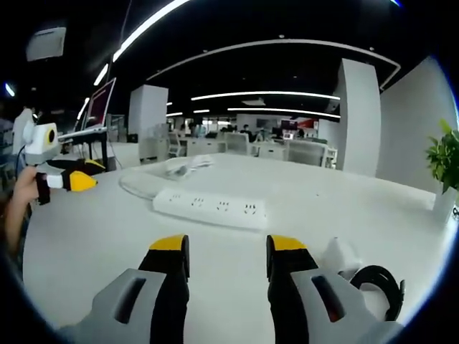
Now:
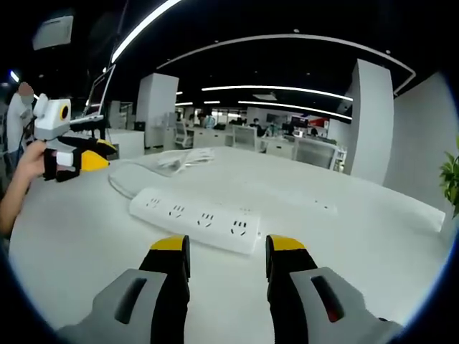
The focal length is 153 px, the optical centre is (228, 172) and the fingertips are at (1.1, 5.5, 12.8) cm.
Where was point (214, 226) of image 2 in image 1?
[230, 210]
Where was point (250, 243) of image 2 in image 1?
[260, 220]
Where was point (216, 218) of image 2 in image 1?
[231, 204]
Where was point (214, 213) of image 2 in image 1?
[228, 201]
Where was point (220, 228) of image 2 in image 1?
[235, 210]
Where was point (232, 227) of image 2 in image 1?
[245, 209]
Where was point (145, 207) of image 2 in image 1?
[169, 202]
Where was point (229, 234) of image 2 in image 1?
[243, 214]
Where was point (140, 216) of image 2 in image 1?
[163, 211]
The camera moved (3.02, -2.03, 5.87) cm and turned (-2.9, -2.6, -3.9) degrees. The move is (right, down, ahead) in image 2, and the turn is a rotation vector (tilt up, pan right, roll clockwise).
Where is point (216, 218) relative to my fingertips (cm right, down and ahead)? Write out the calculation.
Match in image 1: (231, 204)
Lens distortion: small
With the camera's turn undone = (231, 204) rotated by (2.9, 2.6, 3.9) degrees = (236, 196)
Shift in y = 196 − 218 = -22 px
Pixels from centre = 196 − 172 = 24 px
Depth = (focal length × move down − pixels from centre × move ahead) ÷ shift = (153 × (-2.03) − 24 × 5.87) ÷ (-22) = (-310.59 − 140.88) ÷ (-22) = -451.47 ÷ (-22) = 20.5 cm
Right of the camera ≈ -1.6 cm
Down from the camera ≈ 6.4 cm
From the fingertips = (right, down, depth) − fingertips = (-1.6, 6.4, 20.5) − (1.1, 5.5, 12.8) = (-2.7, 0.9, 7.7) cm
Would the fingertips close on that exact spot? no
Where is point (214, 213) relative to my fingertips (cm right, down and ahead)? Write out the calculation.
Match in image 1: (228, 201)
Lens distortion: small
With the camera's turn undone = (228, 201) rotated by (2.9, 2.6, 3.9) degrees = (233, 193)
Shift in y = 193 − 213 = -20 px
Pixels from centre = 193 − 172 = 21 px
Depth = (focal length × move down − pixels from centre × move ahead) ÷ shift = (153 × (-2.03) − 21 × 5.87) ÷ (-20) = (-310.59 − 123.27) ÷ (-20) = -433.86 ÷ (-20) = 21.7 cm
Right of the camera ≈ -2.1 cm
Down from the camera ≈ 6.1 cm
From the fingertips = (right, down, depth) − fingertips = (-2.1, 6.1, 21.7) − (1.1, 5.5, 12.8) = (-3.2, 0.6, 8.9) cm
Would the fingertips close on that exact spot? no
